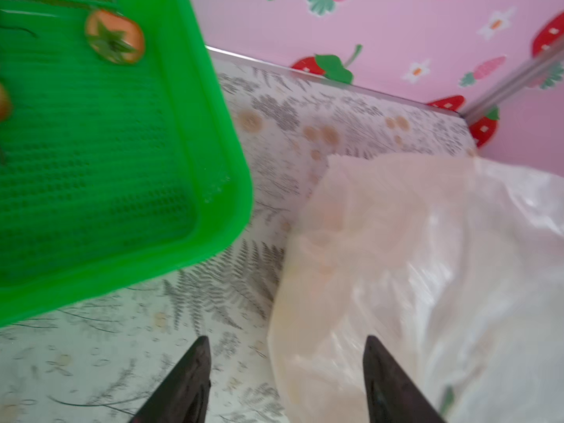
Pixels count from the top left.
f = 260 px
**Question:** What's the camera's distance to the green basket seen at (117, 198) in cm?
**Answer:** 28.8 cm

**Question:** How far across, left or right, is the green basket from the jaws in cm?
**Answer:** left by 18.3 cm

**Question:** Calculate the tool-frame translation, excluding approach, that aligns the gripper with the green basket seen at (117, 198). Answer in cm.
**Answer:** left by 18.3 cm, then down by 4.1 cm

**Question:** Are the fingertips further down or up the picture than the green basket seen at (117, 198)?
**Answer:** down

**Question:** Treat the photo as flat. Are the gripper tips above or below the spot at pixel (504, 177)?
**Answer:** below

